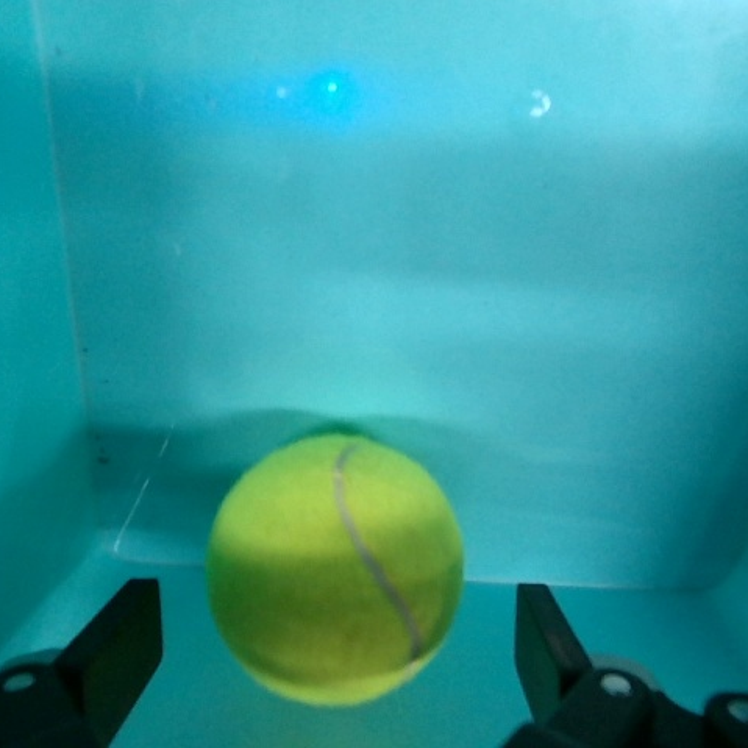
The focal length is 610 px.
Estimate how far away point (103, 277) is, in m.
0.162
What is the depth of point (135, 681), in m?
0.134
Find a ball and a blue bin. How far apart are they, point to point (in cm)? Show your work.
Ball: at (336, 552), depth: about 15.7 cm
Blue bin: at (547, 244), depth: about 16.4 cm
Offset in the image plane: about 9.9 cm
Depth offset = 16.4 - 15.7 = 0.7 cm
Total distance = sqrt(offset in the image plane^2 + depth offset^2) = sqrt(9.9^2 + 0.7^2) = 9.9 cm
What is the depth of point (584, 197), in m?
0.159
